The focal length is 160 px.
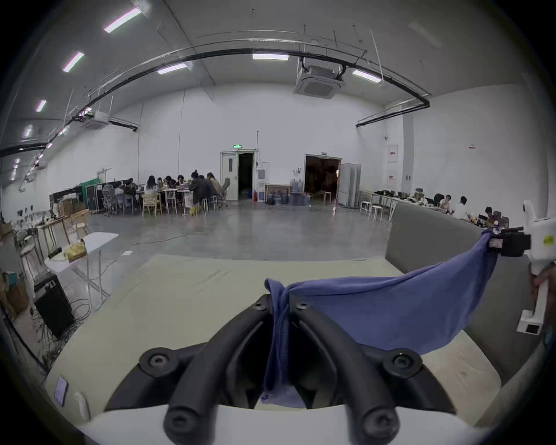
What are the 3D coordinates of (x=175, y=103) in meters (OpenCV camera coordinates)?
(-4.607, -5.348, 5.132)

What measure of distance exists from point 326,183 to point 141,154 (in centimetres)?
901.3

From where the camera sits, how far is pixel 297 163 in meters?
6.56

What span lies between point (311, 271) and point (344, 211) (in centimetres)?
520.5

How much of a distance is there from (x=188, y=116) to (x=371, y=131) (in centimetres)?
834.1

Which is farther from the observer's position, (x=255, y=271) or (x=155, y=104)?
(x=155, y=104)

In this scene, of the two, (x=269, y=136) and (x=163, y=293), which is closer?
(x=163, y=293)

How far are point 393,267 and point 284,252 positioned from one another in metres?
1.75

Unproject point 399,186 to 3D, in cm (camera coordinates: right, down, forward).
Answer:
(542.3, -163.0, 599.1)

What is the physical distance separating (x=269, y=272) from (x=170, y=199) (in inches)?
193.19

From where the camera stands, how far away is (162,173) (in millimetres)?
5989

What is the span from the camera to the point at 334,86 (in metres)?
2.76

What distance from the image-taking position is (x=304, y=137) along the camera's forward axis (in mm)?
6261

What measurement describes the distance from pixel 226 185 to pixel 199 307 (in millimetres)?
5056

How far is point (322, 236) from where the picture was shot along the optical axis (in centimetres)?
334.5

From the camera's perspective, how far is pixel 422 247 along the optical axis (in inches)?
31.74

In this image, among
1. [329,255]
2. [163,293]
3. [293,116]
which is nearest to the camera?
[163,293]

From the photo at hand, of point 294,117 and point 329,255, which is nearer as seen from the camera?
point 329,255

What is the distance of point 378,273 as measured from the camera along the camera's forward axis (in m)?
1.02

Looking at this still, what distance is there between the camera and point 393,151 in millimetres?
6080

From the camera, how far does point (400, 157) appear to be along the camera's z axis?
5.74 m

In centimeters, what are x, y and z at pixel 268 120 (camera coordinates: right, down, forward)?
(-39.0, -419.2, 593.6)

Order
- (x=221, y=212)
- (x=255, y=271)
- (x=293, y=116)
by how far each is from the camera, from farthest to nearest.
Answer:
(x=293, y=116)
(x=221, y=212)
(x=255, y=271)
